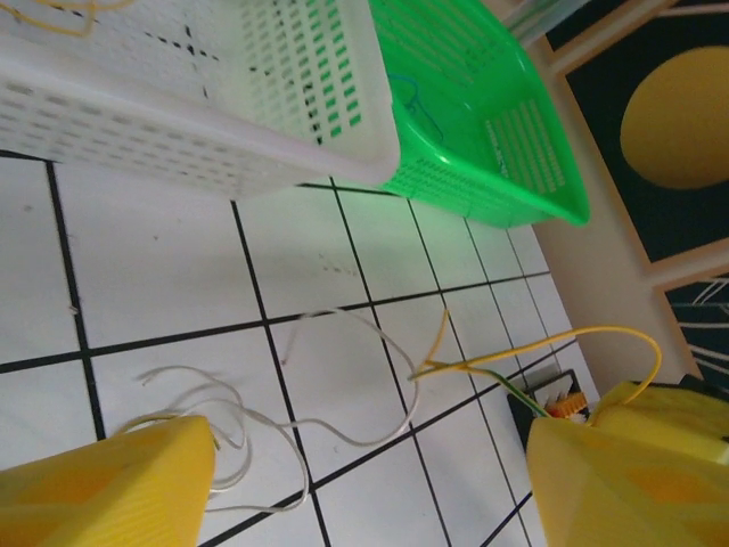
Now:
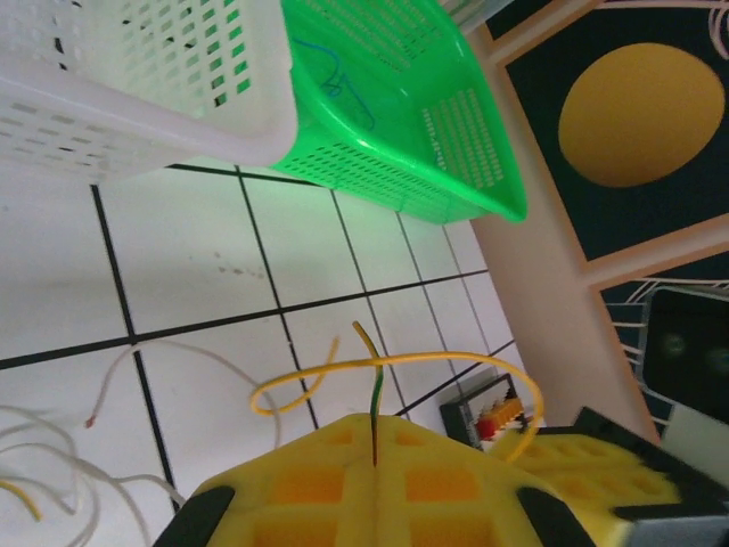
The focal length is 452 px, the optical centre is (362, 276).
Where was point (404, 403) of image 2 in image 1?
[476, 390]
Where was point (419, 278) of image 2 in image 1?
[486, 278]
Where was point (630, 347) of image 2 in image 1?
[697, 347]
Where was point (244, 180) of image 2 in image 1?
[338, 193]
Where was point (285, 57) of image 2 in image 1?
[387, 94]
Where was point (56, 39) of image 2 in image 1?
[203, 87]
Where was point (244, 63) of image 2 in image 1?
[355, 101]
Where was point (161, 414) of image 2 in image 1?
[288, 382]
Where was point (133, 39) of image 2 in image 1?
[260, 83]
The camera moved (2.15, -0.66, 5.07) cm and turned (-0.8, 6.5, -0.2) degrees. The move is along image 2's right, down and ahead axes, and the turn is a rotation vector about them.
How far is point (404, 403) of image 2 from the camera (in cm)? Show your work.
In image 1: (476, 390)
Lens distortion: small
Without the rotation = (476, 390) rotated by (0.8, -6.5, 0.2) degrees = (422, 381)
Parallax in y = 381 − 403 = -22 px
Pixels from centre = 381 − 276 = 105 px
Depth = (focal length × move down − pixels from centre × move ahead) / parallax = (452 × (-0.66) − 105 × 5.07) / (-22) = (-298.32 − 532.35) / (-22) = -830.67 / (-22) = 37.8 cm
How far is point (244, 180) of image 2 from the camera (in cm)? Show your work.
In image 1: (338, 193)
Lens distortion: small
Without the rotation = (338, 193) rotated by (0.8, -6.5, 0.2) degrees = (286, 185)
Parallax in x = 286 − 244 = 42 px
Pixels from centre = 286 − 362 = -76 px
Depth = (focal length × move right − pixels from centre × move ahead) / parallax = (452 × 2.15 − (-76) × 5.07) / 42 = (971.8 − (-385.32)) / 42 = 1357.12 / 42 = 32.3 cm
